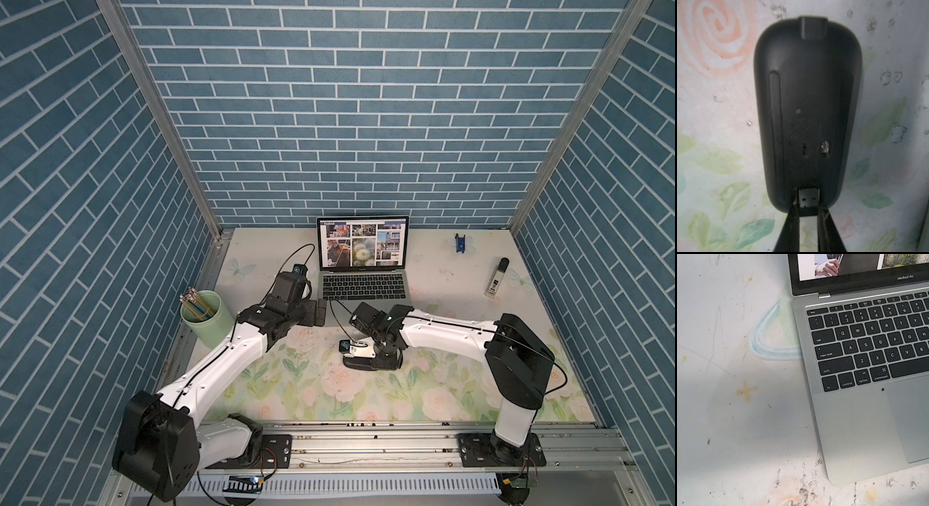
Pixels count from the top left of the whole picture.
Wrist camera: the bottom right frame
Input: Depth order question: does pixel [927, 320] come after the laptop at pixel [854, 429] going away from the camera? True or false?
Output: true
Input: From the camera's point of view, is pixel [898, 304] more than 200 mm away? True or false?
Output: true
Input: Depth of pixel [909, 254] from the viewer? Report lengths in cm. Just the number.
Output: 26.0
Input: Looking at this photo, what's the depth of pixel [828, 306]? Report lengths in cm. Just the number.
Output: 28.3
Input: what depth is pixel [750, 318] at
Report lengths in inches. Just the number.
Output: 11.3
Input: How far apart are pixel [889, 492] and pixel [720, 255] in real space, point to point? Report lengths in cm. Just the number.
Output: 34.7
